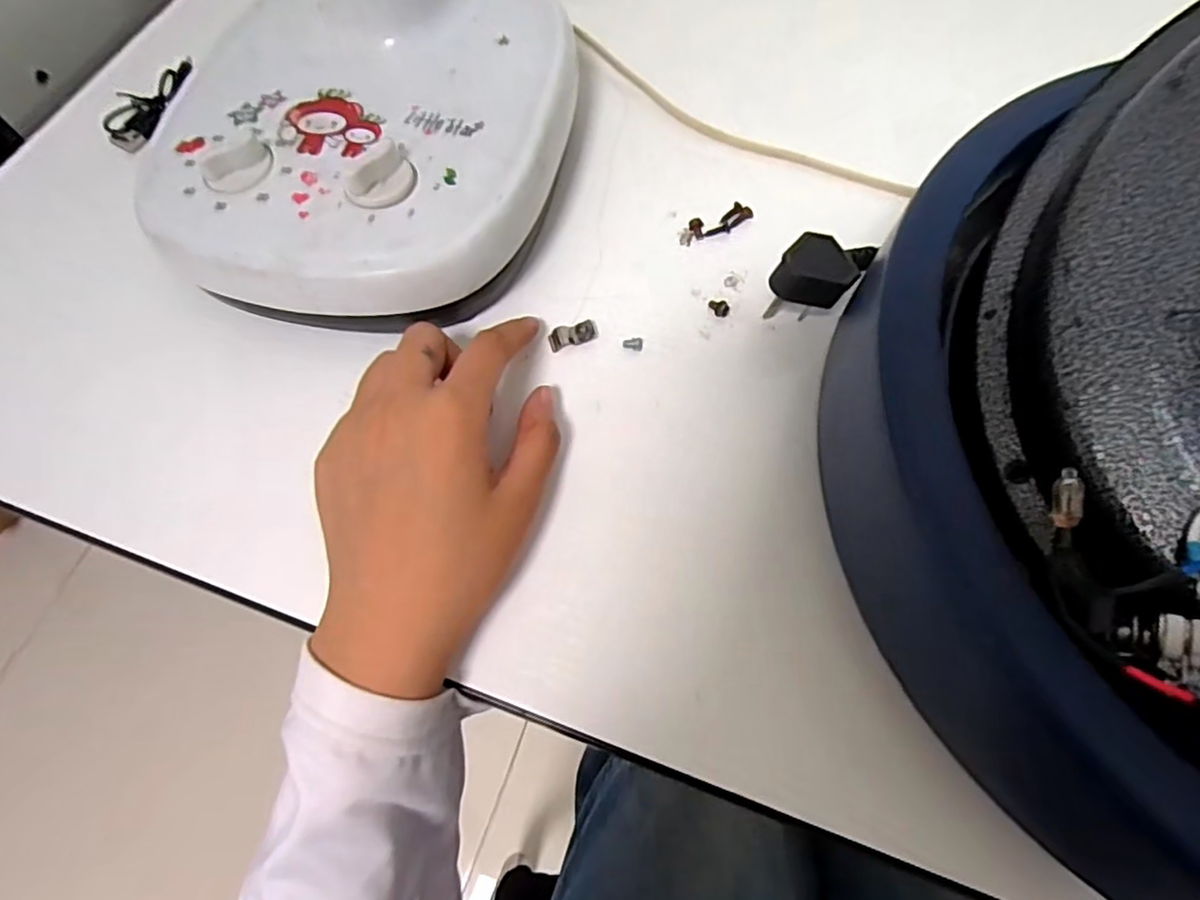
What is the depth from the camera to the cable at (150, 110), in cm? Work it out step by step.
Edge pixels: (189, 57), (131, 152)
Real size across the line of sight ≈ 6.4 cm
Size in pixels = √((189 - 131)² + (152 - 57)²) = 111 px
Focal length ≈ 610 px
Depth = focal length × real size / size in pixels = 610 × 6.4 / 111 = 35.2 cm
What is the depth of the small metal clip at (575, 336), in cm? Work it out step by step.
Edge pixels: (548, 342), (596, 327)
Real size across the line of sight ≈ 2.3 cm
Size in pixels = √((596 - 548)² + (342 - 327)²) = 50 px
Depth = focal length × real size / size in pixels = 610 × 2.3 / 50 = 28.1 cm
